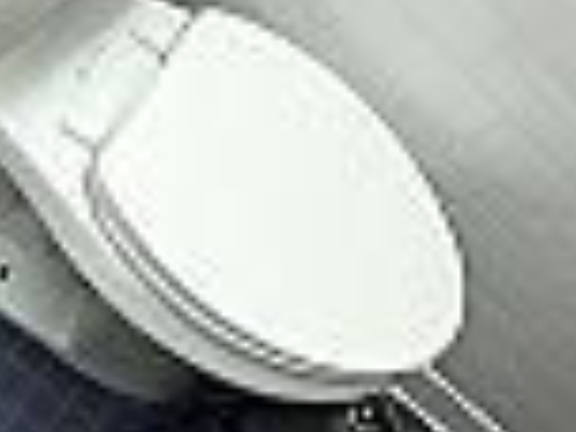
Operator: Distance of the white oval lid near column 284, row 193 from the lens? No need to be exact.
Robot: ~71 centimeters
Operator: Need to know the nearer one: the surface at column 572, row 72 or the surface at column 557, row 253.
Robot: The surface at column 572, row 72
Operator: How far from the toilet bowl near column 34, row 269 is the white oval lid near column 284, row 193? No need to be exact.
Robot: ~47 centimeters
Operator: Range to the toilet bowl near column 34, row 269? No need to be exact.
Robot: ~99 centimeters
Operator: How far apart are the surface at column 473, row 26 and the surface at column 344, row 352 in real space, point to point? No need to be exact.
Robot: ~38 centimeters
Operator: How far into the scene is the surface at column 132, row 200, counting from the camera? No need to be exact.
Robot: ~60 centimeters
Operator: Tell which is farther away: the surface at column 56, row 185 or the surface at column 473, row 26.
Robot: The surface at column 473, row 26
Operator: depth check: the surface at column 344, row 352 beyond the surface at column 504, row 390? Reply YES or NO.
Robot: NO
